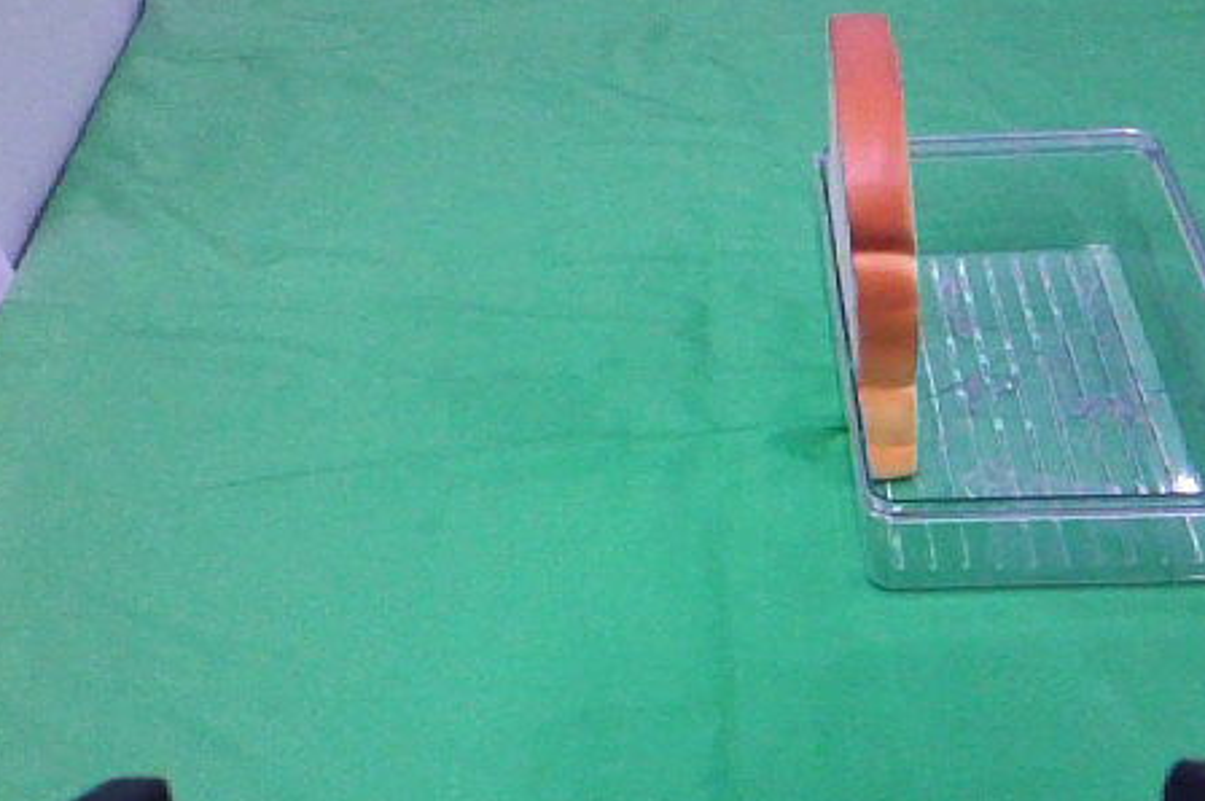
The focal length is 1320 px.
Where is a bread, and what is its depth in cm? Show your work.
Pixel: (870, 122)
Opposite edges: (859, 13), (895, 477)
Apparent size = sqrt((895 - 859)^2 + (477 - 13)^2) = 465 px
Actual size: about 15.2 cm
Depth = focal length * actual size / apparent size = 1320 * 15.2 / 465 = 43.1 cm
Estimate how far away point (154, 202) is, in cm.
59.7
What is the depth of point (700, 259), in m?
0.559
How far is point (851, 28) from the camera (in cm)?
42.6
